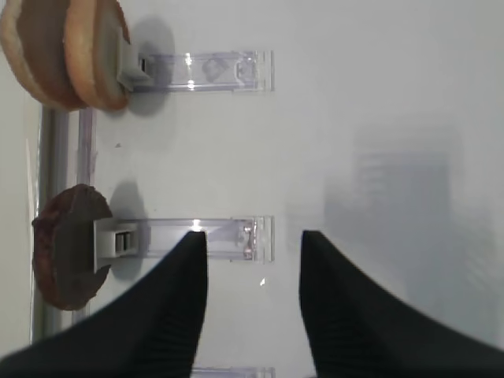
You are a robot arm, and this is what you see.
**Question:** In the end effector's frame, what displacement reaches the bun tops at (75, 51)?
**Answer:** 4.7 inches left, 2.0 inches up and 6.6 inches forward in the gripper frame.

**Question:** How far to go forward till I'm level with the spare patty at (67, 248)?
**Answer:** The spare patty at (67, 248) is 5.0 inches ahead.

**Question:** Sideways, where's the spare patty at (67, 248) compared to the fingertips?
**Answer:** 5.1 inches left or so.

